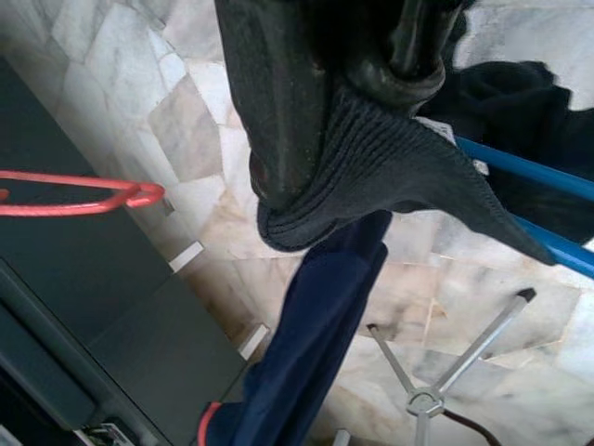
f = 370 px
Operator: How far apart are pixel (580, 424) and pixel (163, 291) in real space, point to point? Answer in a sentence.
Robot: The real-world distance between pixel (580, 424) and pixel (163, 291) is approximately 46.3in.
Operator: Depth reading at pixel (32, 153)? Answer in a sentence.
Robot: From the lens, pixel (32, 153) is about 36.1in away.
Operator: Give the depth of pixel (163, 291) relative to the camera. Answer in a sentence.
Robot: The distance from the camera to pixel (163, 291) comes out to 40.9in.
